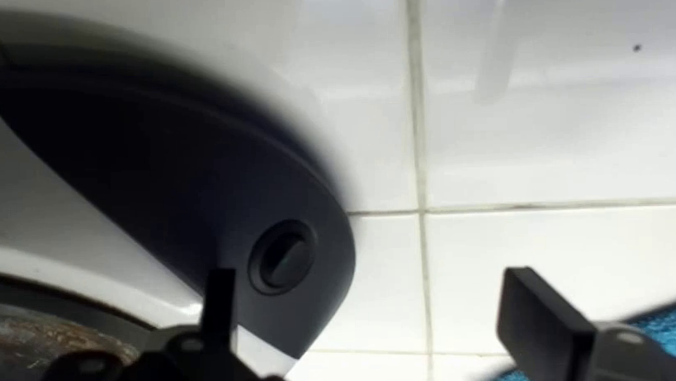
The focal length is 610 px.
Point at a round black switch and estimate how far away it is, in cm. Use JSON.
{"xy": [282, 258], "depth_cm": 17.8}
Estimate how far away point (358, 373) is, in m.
0.33
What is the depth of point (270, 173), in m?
0.16
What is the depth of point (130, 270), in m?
0.15
